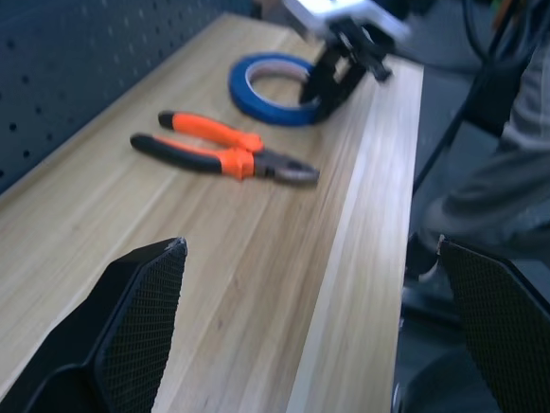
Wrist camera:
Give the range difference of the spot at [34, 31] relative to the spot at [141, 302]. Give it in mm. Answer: 190 mm
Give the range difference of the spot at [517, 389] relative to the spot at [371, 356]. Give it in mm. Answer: -154 mm
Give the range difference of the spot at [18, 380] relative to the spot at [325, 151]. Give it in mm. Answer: -299 mm
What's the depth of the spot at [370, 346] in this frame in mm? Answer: 227 mm
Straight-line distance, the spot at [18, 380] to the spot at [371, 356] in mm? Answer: 204 mm
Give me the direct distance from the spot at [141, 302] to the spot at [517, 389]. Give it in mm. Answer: 74 mm
